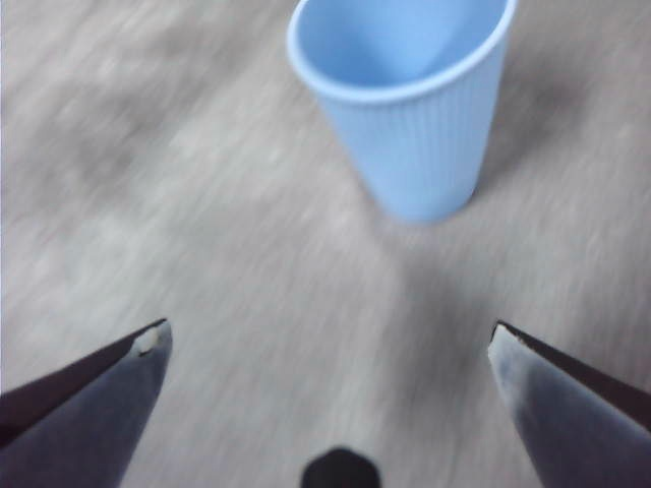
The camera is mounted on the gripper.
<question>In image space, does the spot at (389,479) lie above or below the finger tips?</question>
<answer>below</answer>
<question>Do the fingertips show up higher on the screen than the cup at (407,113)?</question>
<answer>no</answer>
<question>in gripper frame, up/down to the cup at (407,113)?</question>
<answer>6 cm up</answer>
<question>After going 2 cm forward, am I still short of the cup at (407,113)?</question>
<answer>yes</answer>
